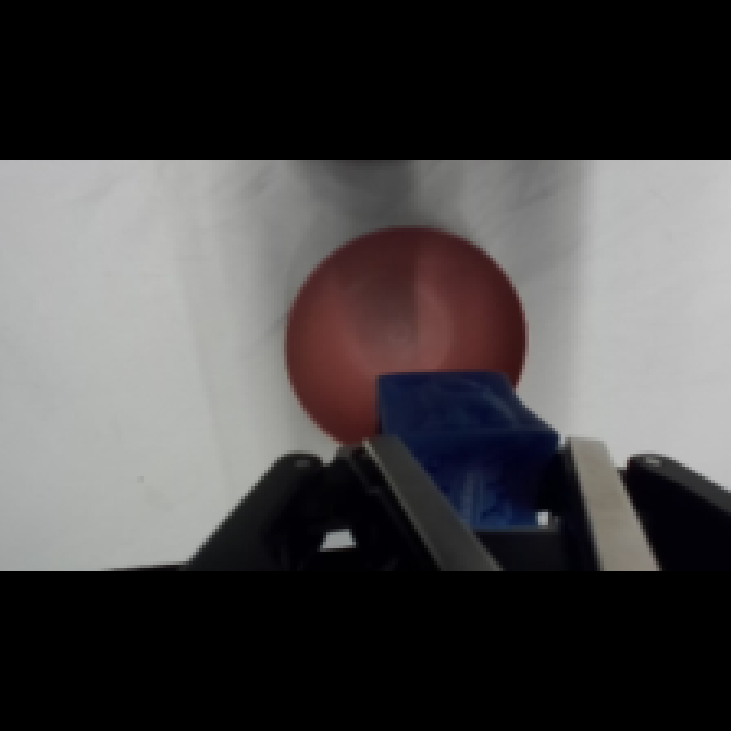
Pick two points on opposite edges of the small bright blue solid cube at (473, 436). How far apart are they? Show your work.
Real size ≈ 6.0 cm
Edges: (415, 373), (533, 500)
Apparent size = √((533 - 415)² + (500 - 373)²) = 173 px
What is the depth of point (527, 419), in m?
0.126
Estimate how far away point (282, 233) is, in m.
0.315
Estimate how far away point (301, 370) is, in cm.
30.0
